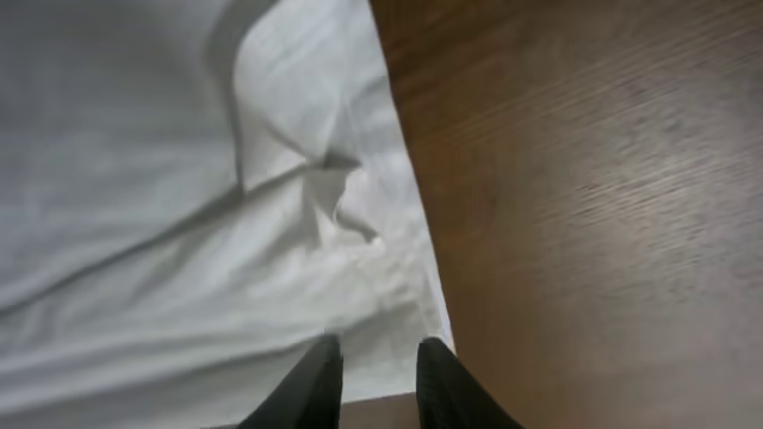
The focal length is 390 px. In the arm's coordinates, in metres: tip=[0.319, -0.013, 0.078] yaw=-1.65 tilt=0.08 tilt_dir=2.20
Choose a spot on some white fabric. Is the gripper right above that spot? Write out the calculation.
White fabric: pixel (186, 263)
Going straight down, the gripper lands at: (392, 198)
Error right in the picture ≈ -0.107 m
Error up in the picture ≈ -0.043 m
Picture right, in the arm's axes = (cos(yaw), sin(yaw)) = (cos(-1.65), sin(-1.65)) = (-0.079, -0.997)
Picture up, in the arm's axes = (-sin(yaw), cos(yaw)) = (0.997, -0.079)
Move = error right × picture right + error up × picture up = -0.107 × (-0.079, -0.997) + (-0.043) × (0.997, -0.079) = (-0.034, 0.110) m
Goal = tip + move = (0.319, -0.013) + (-0.034, 0.110) = (0.285, 0.097) m
Length of the move = √((-0.034)² + 0.110²) = 0.115 m
Lined up (within 0.02 m)? 0.115 ≥ 0.02, so no
